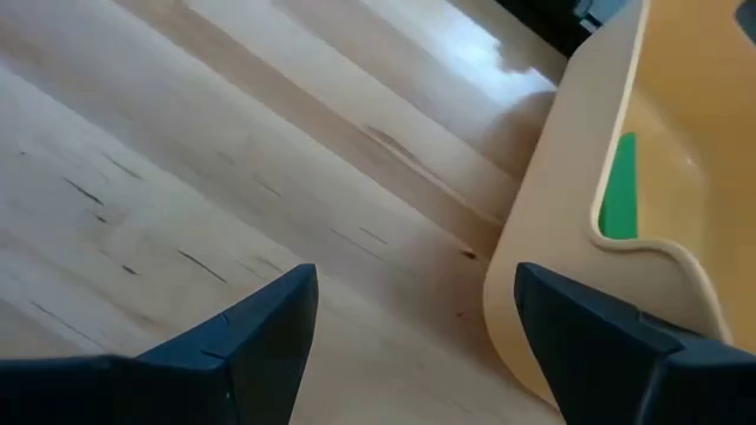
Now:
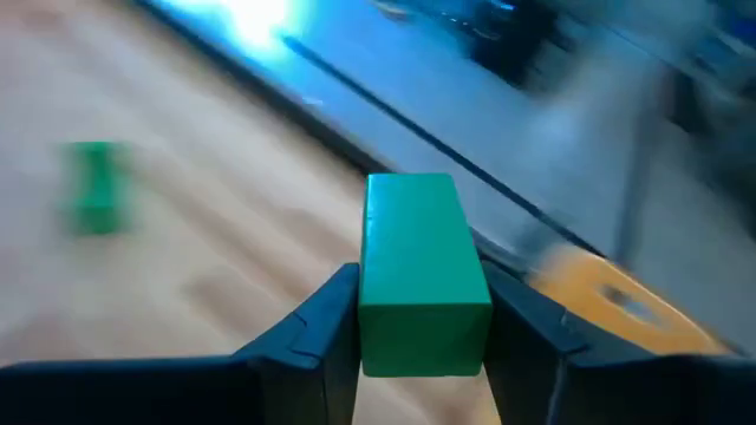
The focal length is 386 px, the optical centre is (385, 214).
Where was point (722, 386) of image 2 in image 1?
on the gripper
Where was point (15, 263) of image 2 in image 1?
out of view
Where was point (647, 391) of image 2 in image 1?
on the gripper
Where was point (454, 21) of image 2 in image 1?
out of view
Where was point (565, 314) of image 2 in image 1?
on the gripper
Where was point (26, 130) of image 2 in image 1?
out of view
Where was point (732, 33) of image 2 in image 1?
out of view
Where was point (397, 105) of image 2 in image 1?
out of view
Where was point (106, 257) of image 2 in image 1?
out of view
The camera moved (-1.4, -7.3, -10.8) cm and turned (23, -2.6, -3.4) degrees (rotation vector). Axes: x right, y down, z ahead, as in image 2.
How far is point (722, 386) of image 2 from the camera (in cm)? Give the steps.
Match in image 1: it moves with the camera, so can't triangulate
Depth by eye ≈ 3.6 cm
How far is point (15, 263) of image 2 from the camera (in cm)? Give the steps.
Match in image 1: out of view, so can't triangulate
Depth by eye ≈ 23.1 cm
